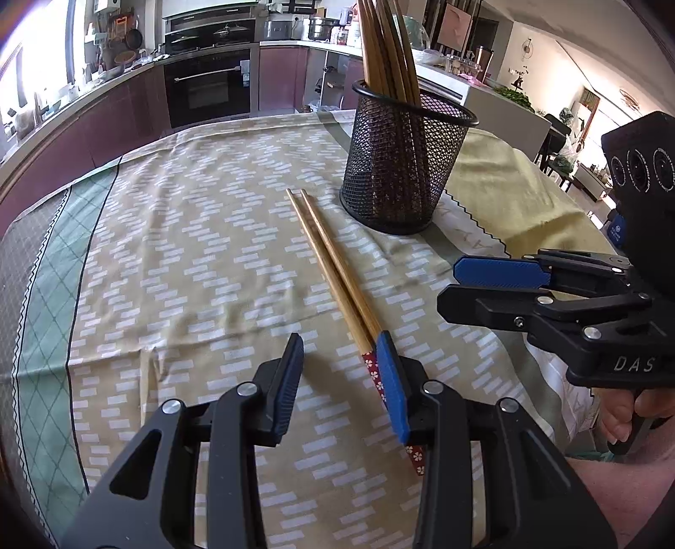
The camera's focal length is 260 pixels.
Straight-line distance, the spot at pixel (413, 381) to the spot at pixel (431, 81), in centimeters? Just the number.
88.5

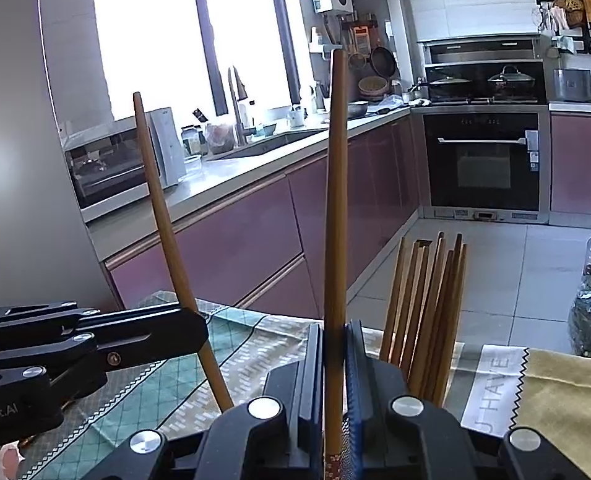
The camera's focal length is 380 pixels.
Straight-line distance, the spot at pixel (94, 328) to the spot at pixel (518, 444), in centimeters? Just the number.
13.8

